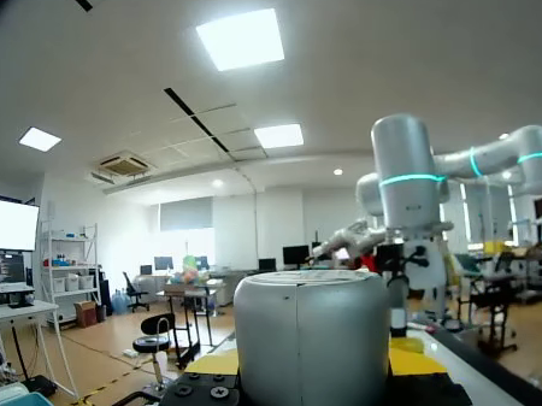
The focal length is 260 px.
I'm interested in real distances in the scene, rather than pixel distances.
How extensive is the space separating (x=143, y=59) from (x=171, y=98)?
0.64m

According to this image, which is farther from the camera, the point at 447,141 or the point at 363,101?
the point at 447,141

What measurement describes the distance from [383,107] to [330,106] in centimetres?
63.3

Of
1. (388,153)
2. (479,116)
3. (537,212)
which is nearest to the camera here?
(388,153)

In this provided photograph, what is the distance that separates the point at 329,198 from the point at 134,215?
438.8 cm

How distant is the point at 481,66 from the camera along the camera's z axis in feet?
5.10

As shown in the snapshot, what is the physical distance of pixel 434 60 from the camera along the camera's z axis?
1722mm

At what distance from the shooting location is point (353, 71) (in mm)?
2111

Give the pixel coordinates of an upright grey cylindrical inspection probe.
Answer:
(312, 306)

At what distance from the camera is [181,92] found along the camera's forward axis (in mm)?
2333

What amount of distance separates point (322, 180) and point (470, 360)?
190.32 inches

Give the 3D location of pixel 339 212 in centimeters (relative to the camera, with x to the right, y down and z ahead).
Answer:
(132.5, 17.9, 487.0)

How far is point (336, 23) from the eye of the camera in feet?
5.07

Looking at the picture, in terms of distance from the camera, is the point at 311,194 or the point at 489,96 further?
the point at 311,194

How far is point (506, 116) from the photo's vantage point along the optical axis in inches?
84.56

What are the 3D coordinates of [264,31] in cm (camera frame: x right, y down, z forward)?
(-11.7, -128.3, 160.1)

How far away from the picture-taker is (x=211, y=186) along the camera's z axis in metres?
5.13

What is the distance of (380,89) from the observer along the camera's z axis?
234.3cm
